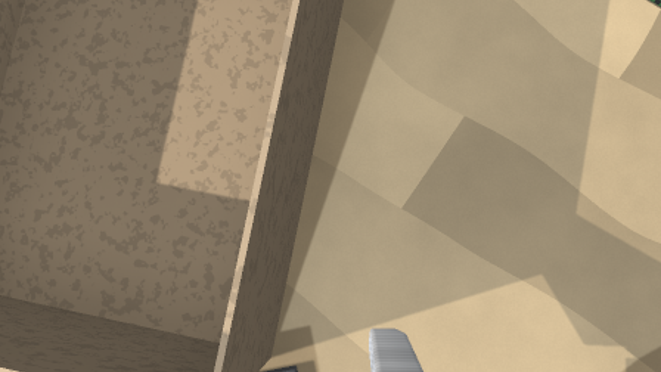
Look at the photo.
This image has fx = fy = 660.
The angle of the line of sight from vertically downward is 9 deg.
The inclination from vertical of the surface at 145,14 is 90 deg.
